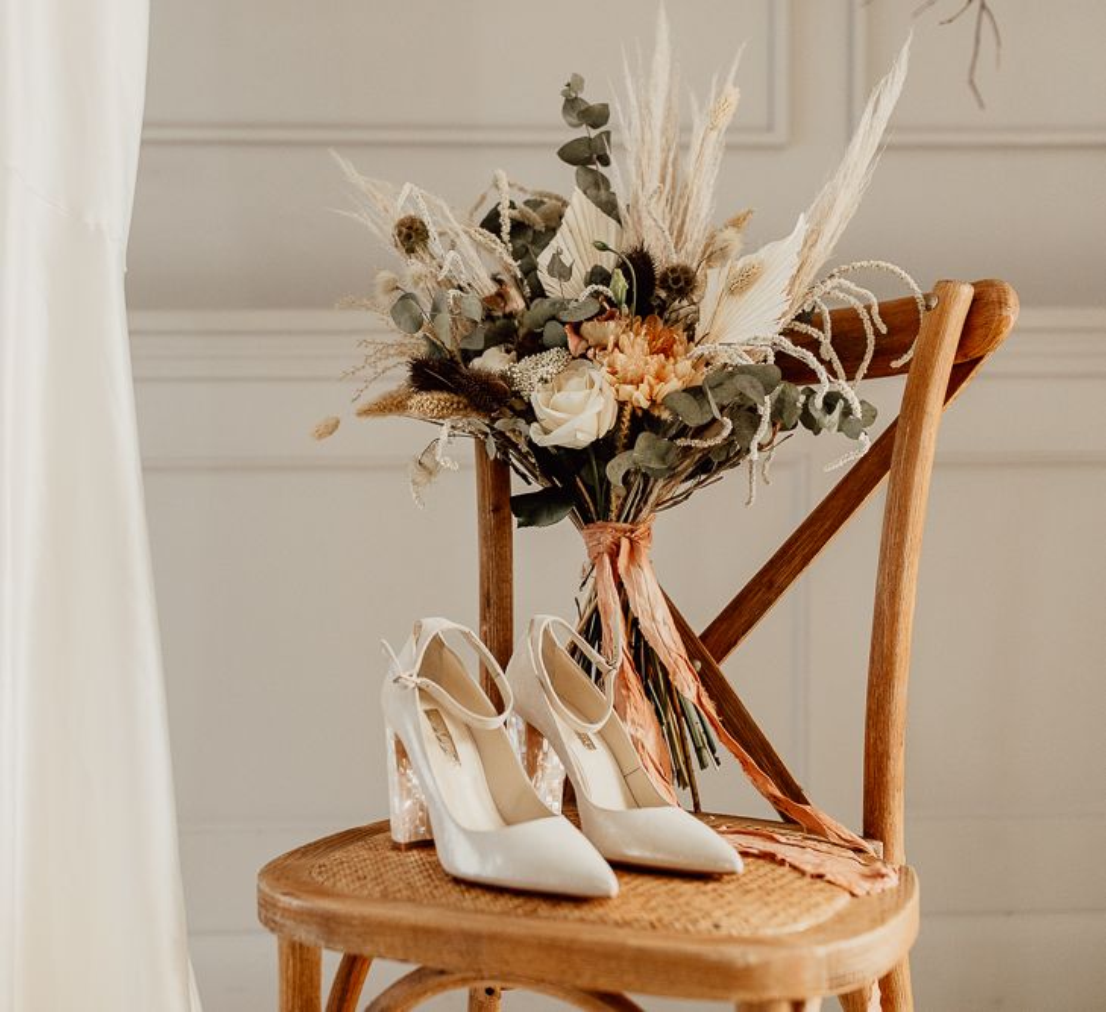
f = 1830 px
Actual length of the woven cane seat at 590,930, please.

0.39 meters

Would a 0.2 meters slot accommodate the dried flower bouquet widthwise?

No

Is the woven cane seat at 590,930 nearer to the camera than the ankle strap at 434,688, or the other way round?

The woven cane seat

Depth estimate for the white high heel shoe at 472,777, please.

1.29 meters

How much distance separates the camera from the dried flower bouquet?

1.26 meters

